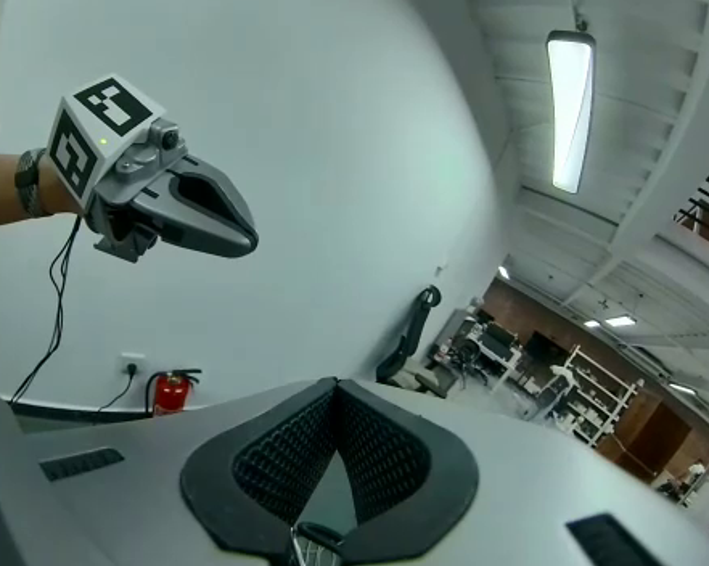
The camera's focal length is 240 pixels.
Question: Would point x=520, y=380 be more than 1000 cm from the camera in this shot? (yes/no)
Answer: No.

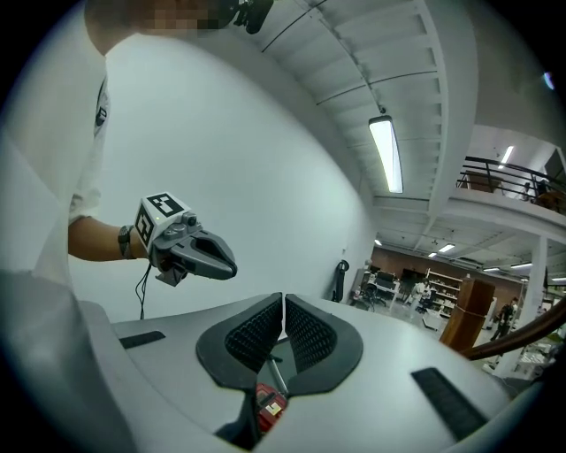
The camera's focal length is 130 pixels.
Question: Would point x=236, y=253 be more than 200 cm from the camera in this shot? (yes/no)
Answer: No.

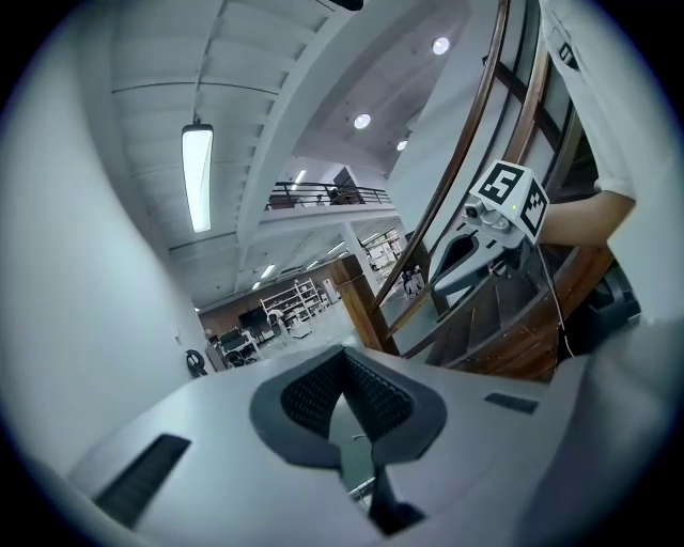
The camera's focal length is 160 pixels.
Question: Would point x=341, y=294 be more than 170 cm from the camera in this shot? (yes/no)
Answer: No.

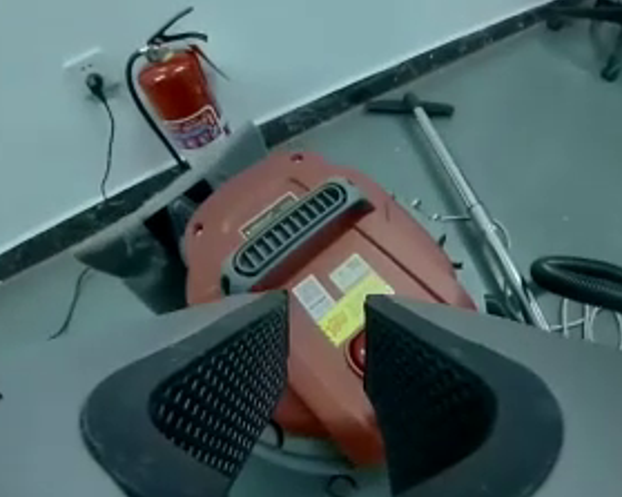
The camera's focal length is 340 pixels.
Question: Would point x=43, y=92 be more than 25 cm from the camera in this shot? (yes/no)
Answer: Yes.

